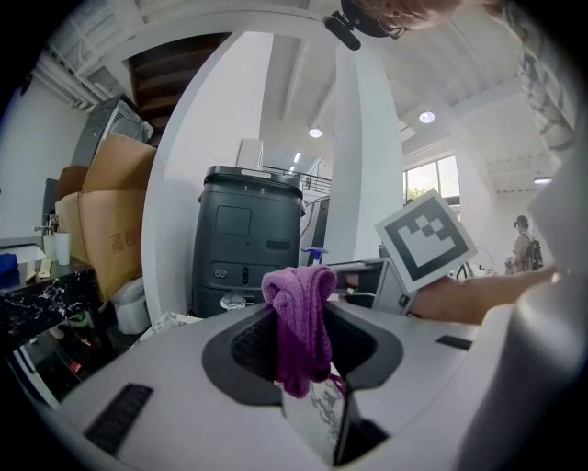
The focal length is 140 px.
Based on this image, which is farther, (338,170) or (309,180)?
(309,180)

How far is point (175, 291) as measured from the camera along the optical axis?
58.4cm

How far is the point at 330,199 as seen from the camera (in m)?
0.63

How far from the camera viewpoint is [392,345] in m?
0.04

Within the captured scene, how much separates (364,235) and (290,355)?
0.40 metres

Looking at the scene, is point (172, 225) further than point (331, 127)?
No

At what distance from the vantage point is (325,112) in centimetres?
398.7

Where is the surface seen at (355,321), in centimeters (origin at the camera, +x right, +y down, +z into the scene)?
(3.4, 5.0, 6.9)

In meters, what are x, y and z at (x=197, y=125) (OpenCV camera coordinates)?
(-0.557, -0.621, 0.571)

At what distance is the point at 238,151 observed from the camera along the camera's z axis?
1494 mm

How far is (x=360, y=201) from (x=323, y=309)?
390mm

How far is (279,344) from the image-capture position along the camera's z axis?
0.09 metres

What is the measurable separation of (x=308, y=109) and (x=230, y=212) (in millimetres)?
5683

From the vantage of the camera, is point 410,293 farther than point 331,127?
No

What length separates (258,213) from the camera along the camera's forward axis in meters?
0.63

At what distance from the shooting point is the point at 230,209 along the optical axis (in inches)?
23.28

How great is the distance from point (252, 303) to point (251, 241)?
0.31m
